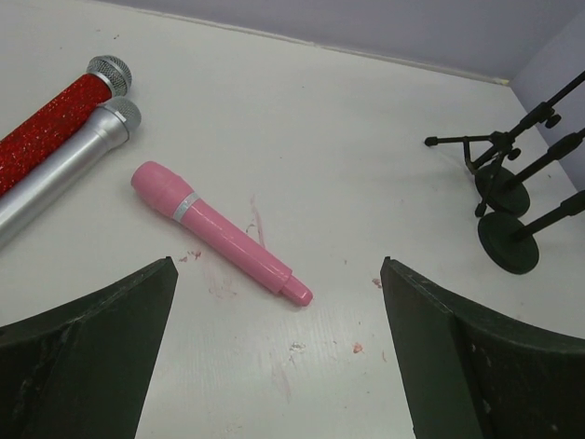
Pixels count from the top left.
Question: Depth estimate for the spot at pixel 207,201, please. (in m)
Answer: Around 0.443 m

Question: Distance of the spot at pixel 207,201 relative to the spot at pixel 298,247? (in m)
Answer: Around 0.125 m

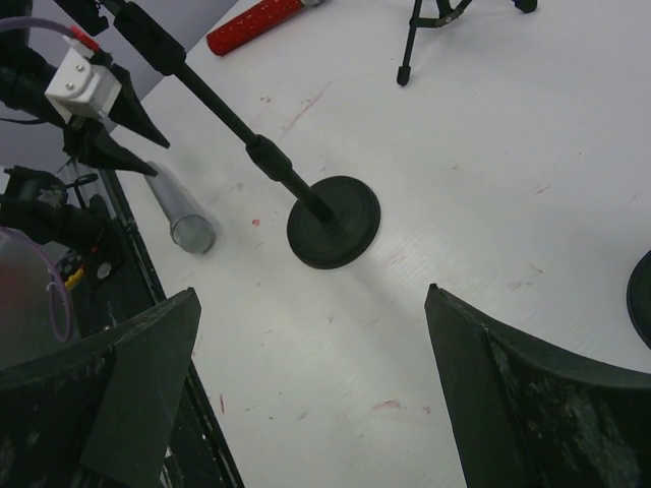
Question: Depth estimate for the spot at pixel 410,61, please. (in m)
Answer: Around 0.494 m

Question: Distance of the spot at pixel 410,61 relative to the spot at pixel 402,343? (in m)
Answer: Around 0.347 m

